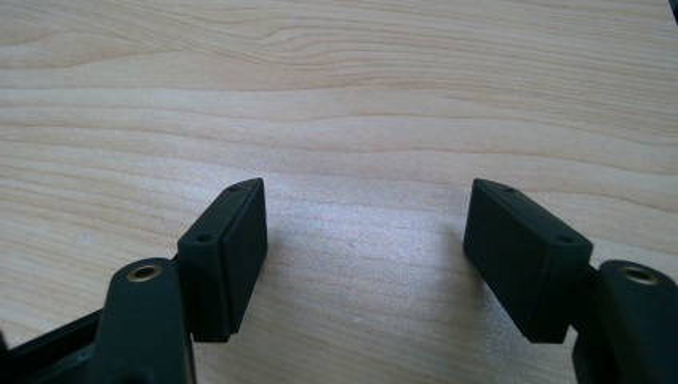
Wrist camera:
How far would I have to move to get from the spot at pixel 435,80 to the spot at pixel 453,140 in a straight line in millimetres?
around 30 millimetres
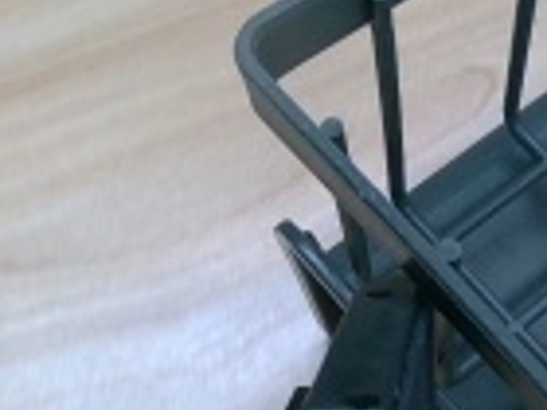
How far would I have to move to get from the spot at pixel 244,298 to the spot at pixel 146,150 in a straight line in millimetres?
around 47 millimetres
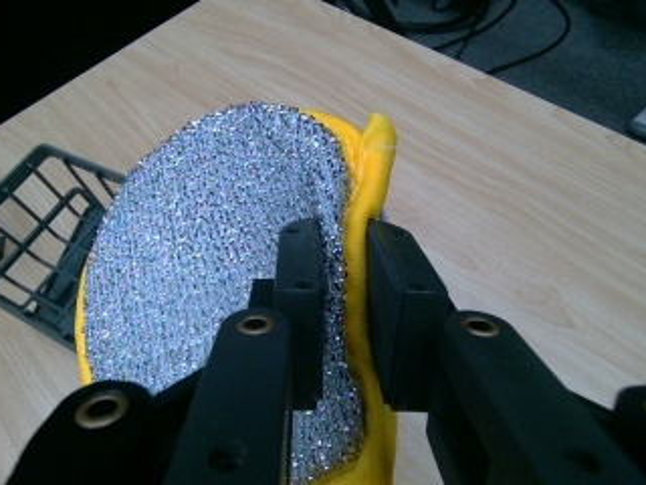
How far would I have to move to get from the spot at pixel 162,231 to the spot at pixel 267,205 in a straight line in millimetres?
around 39 millimetres
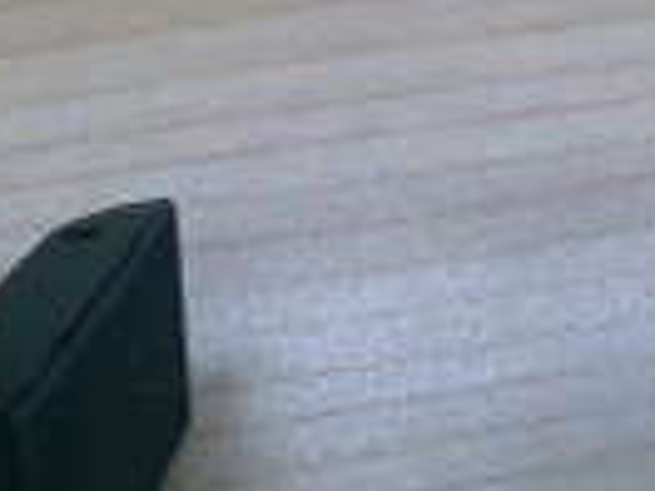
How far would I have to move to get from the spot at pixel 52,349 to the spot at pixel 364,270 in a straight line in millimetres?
around 51 millimetres
